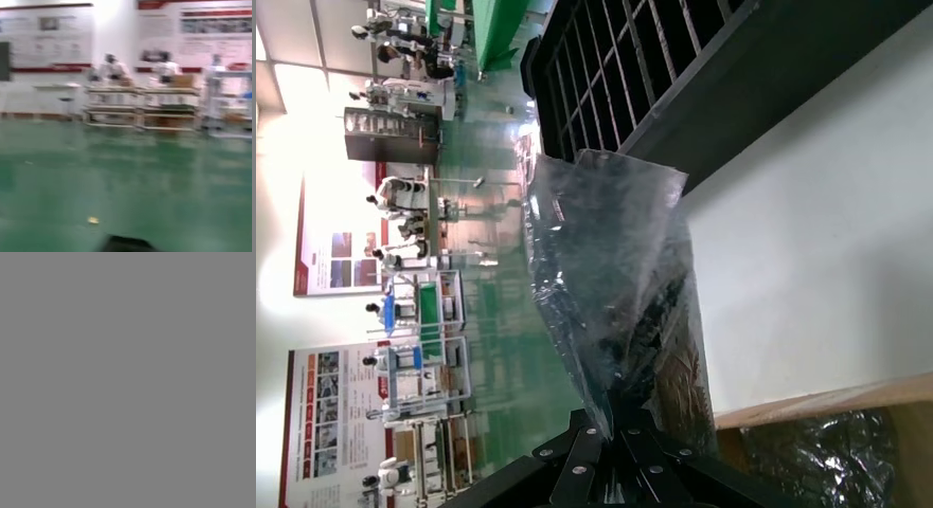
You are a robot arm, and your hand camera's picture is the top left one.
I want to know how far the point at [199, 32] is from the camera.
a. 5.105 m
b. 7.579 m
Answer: b
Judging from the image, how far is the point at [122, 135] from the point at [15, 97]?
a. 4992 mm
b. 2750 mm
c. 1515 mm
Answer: b
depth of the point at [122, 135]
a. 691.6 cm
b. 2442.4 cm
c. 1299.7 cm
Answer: a
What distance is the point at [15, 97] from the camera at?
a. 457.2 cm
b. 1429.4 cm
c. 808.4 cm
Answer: c
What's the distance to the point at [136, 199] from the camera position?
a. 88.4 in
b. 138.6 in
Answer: b
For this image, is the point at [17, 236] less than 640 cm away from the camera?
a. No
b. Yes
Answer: b
